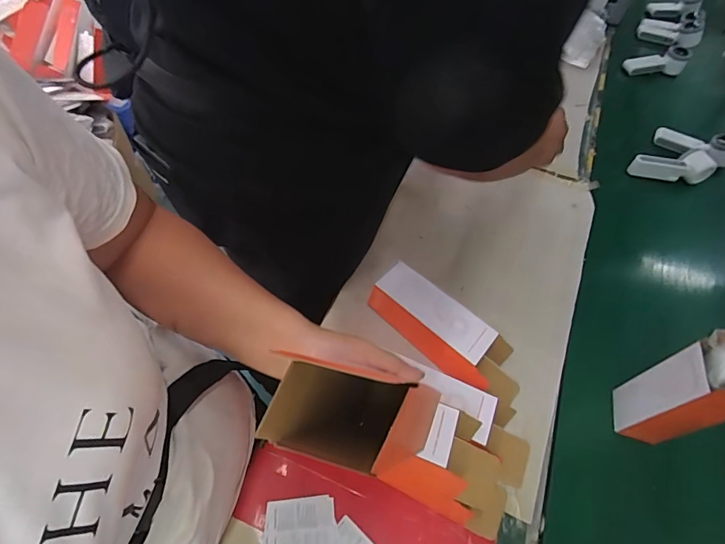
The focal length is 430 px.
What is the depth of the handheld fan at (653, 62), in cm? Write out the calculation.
Opposite edges: (624, 60), (687, 62)
Physical size ≈ 16.6 cm
Size in pixels = √((687 - 624)² + (62 - 60)²) = 63 px
Depth = focal length × physical size / size in pixels = 430 × 16.6 / 63 = 113.3 cm
